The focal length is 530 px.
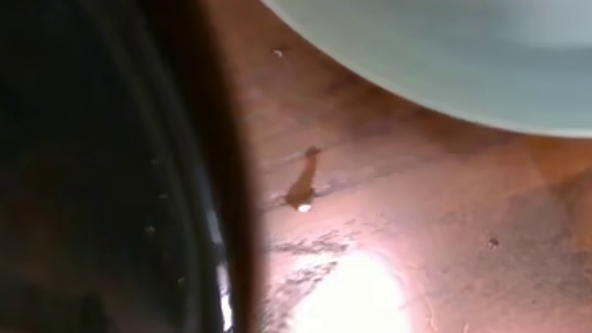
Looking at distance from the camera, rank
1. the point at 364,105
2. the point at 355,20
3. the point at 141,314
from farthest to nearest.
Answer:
the point at 141,314, the point at 364,105, the point at 355,20

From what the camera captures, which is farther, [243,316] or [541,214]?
[243,316]

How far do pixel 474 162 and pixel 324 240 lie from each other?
0.155 ft

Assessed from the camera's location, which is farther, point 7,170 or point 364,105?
point 7,170

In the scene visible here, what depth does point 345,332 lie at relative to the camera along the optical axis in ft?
0.52

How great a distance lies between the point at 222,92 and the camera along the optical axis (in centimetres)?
14.7

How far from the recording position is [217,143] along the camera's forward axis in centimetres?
15.1

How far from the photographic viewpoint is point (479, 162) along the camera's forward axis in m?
0.14

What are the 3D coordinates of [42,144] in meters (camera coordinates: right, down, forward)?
(-0.075, -0.006, 0.158)

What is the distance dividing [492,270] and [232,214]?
7.6cm

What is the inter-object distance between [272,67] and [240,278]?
0.211ft

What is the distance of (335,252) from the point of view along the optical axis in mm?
152

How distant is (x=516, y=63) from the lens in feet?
0.39

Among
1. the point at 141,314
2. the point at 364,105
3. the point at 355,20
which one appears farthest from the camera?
the point at 141,314

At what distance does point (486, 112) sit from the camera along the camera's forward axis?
0.11 m

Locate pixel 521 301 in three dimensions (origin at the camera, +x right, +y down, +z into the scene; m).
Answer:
(0.064, 0.038, 0.144)

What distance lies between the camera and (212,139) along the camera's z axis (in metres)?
0.15

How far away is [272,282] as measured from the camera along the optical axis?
0.16 meters

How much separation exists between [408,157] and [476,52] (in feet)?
0.11

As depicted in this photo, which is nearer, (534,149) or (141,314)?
(534,149)

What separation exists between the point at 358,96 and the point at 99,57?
2.81 inches

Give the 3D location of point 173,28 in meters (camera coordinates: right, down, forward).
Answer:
(-0.033, -0.037, 0.146)
